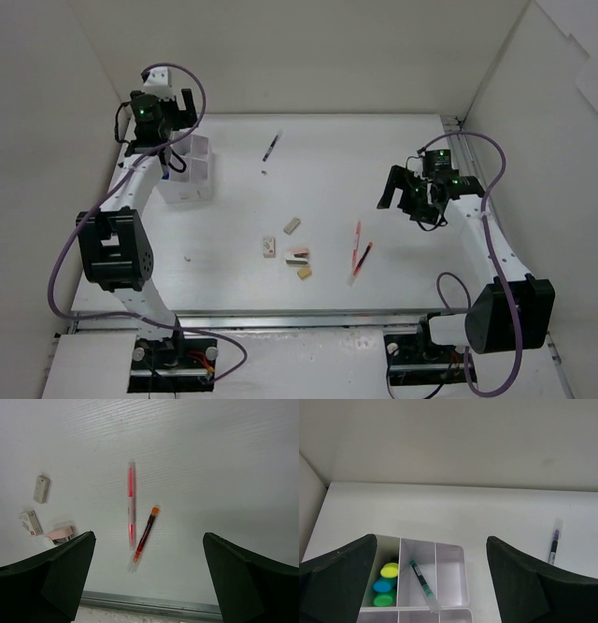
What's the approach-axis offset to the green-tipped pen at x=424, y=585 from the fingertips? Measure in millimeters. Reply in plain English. Close to 24 millimetres.
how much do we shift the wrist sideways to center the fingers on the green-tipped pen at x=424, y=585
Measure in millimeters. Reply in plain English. My estimate is 14 millimetres to the left.
